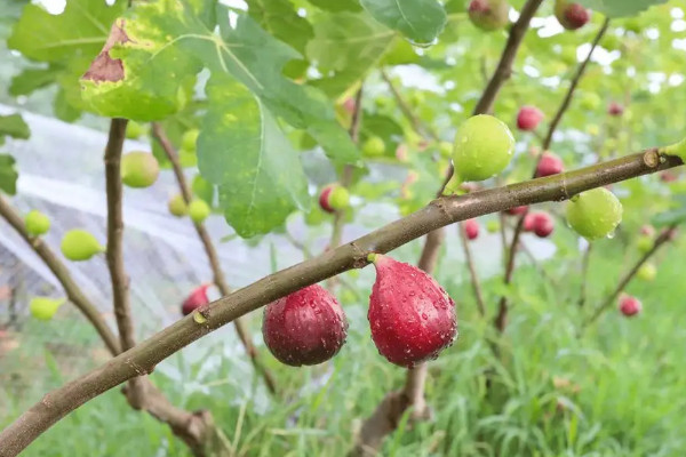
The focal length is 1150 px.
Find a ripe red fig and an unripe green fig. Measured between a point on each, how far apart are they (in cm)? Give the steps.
Ripe red fig: pixel (409, 313), depth ≈ 56.1 cm
Unripe green fig: pixel (481, 147), depth ≈ 58.1 cm
Difference across the image ≈ 9.0 cm
Depth difference = 58.1 − 56.1 = 2.0 cm
Distance = √(difference across the image² + depth difference²) = √(9.0² + 2.0²) = 9.2 cm
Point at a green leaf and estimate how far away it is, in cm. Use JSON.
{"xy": [248, 160], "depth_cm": 73.2}
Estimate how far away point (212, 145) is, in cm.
74.7
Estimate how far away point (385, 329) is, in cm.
56.5
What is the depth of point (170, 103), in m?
0.693
